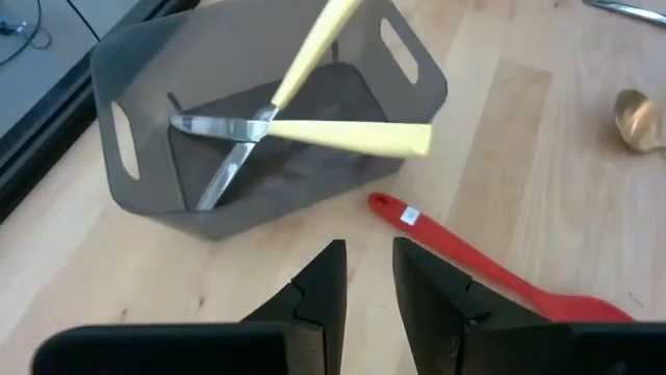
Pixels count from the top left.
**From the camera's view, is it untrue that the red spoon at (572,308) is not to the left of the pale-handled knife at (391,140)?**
no

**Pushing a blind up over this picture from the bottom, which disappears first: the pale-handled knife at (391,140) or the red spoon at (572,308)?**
the red spoon

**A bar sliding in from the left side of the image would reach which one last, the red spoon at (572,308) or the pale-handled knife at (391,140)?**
the red spoon

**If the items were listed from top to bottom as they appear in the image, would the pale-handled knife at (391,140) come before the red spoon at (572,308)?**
yes

